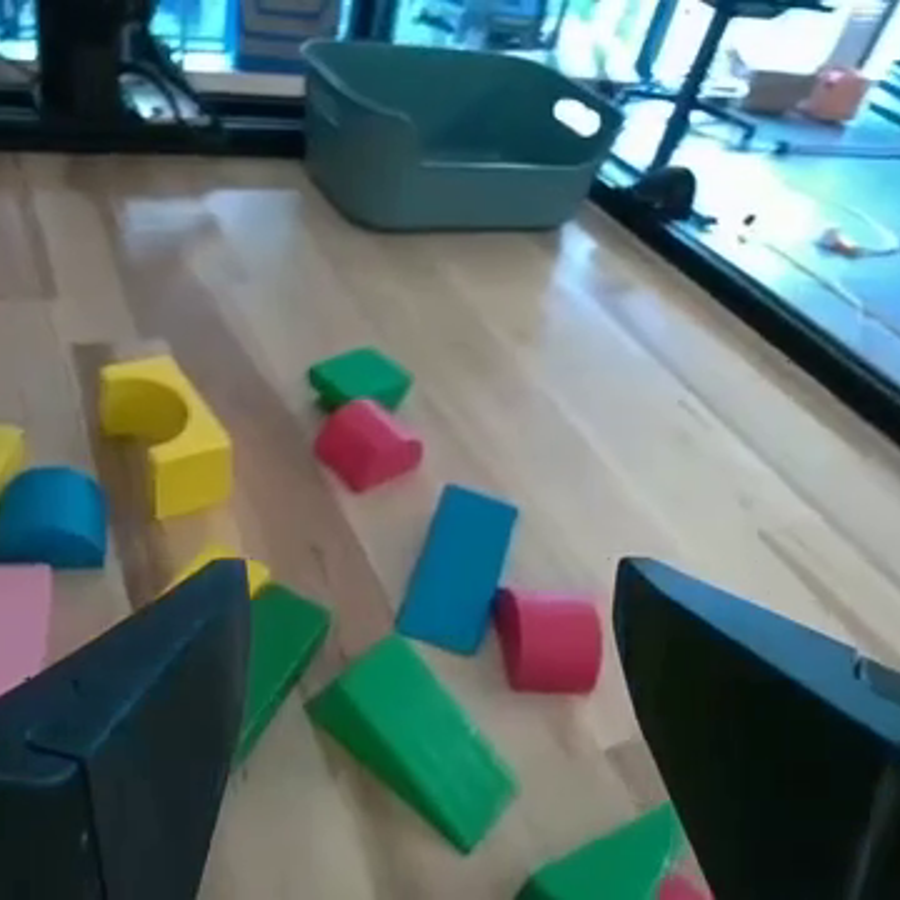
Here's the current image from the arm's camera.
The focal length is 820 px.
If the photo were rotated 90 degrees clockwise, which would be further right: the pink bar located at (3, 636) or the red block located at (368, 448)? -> the red block
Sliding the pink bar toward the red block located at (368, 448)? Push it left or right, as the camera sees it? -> right
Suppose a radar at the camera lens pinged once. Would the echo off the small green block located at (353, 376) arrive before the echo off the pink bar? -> no
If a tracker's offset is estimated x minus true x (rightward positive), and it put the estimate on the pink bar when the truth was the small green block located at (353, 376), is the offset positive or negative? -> negative
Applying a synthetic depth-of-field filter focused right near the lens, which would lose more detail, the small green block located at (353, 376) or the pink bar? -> the small green block
